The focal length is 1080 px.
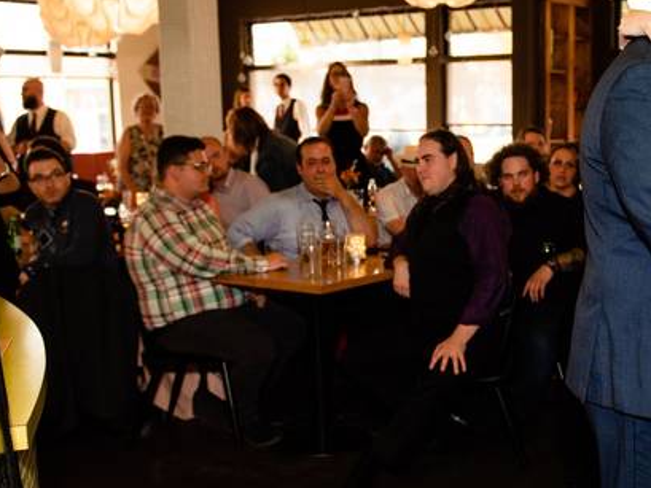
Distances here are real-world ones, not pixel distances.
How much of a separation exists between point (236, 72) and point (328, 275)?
8.34 metres

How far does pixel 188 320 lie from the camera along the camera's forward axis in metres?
4.59

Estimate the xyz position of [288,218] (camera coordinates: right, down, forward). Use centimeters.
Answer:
(-16, -12, 516)

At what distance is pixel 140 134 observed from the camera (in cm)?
836

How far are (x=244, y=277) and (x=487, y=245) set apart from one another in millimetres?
1092

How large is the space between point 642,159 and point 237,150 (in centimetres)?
556

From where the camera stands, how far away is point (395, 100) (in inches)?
446

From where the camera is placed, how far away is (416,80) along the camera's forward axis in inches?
438

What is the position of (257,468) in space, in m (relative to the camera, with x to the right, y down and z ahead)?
(-0.27, 0.89, 4.32)

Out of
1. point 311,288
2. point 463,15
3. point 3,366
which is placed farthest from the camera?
point 463,15

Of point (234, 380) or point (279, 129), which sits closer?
point (234, 380)

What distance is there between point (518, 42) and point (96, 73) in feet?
17.6

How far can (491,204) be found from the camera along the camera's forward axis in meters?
4.05

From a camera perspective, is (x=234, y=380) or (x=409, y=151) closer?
(x=234, y=380)

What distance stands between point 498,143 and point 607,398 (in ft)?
26.8

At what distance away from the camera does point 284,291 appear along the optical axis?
4296 mm

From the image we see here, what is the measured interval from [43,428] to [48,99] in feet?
28.4

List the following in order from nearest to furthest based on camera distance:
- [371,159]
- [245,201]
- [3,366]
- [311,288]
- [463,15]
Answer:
[3,366] → [311,288] → [245,201] → [371,159] → [463,15]

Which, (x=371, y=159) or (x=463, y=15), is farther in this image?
(x=463, y=15)

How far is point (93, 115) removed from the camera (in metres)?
13.0

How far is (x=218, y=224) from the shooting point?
16.0 feet

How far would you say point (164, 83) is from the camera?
662cm

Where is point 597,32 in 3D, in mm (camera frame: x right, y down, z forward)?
(2557, -2005, 10013)
